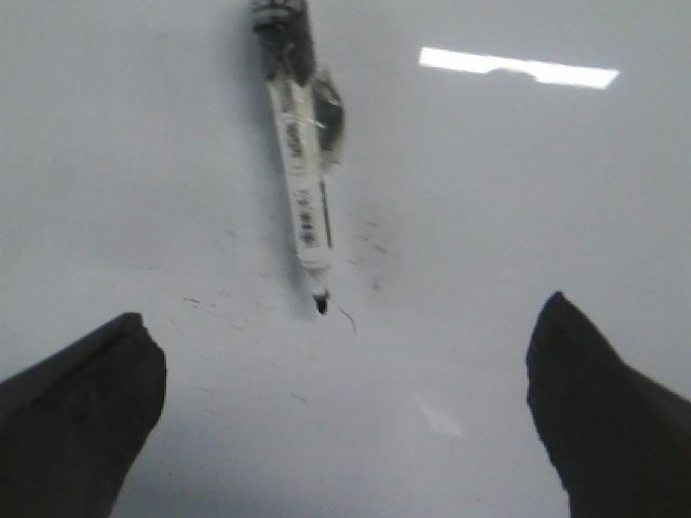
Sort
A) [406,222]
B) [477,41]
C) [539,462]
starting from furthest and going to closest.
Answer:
[539,462], [406,222], [477,41]

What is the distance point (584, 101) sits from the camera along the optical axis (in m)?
0.221

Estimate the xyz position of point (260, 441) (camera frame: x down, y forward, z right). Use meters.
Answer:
(0.107, 0.274, -0.044)

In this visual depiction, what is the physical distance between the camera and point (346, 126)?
23.0 centimetres

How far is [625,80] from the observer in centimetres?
21.8

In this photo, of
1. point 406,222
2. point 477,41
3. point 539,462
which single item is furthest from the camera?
point 539,462

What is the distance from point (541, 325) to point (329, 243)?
133mm

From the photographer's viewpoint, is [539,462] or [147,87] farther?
[539,462]

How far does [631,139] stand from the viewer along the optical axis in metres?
0.224

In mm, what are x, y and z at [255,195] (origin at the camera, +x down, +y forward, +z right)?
(-18, 241, -41)

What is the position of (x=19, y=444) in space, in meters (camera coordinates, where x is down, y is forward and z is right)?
(0.026, 0.065, -0.040)

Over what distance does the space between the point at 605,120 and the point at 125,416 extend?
212mm

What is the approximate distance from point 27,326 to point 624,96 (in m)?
0.293

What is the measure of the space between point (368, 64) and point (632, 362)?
7.23 inches

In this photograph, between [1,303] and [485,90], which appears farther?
[1,303]

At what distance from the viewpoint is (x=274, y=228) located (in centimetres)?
24.5

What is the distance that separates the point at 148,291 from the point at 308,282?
0.077 meters

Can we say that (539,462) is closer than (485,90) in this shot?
No

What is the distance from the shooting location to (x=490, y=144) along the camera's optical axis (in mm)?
228

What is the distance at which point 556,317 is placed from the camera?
0.095m

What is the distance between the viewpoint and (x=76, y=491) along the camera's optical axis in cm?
7.6

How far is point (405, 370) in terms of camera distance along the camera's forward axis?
26.0 cm

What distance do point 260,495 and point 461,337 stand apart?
5.40 inches
